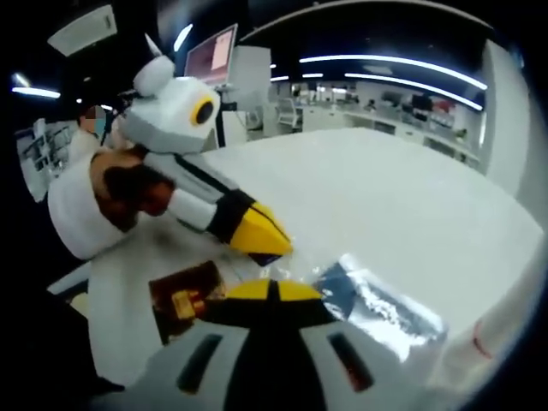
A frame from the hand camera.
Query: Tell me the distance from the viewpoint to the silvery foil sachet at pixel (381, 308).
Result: I'd say 3.8 inches.
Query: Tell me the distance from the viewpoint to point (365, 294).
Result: I'd say 4.3 inches.
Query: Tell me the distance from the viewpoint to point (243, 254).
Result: I'd say 6.1 inches.
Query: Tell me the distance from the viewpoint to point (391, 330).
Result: I'd say 3.1 inches.
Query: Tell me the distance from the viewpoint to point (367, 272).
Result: I'd say 5.1 inches.
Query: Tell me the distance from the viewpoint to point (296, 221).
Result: I'd say 7.7 inches.
